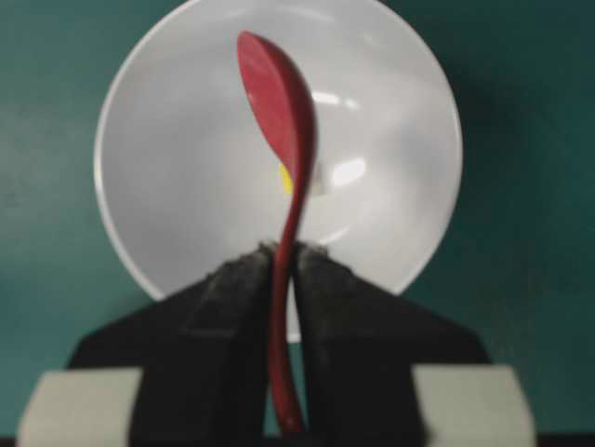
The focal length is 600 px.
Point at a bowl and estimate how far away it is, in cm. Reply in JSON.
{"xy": [390, 122], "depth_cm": 27.1}
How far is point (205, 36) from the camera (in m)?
0.261
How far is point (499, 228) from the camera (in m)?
0.288
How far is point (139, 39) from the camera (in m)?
0.321
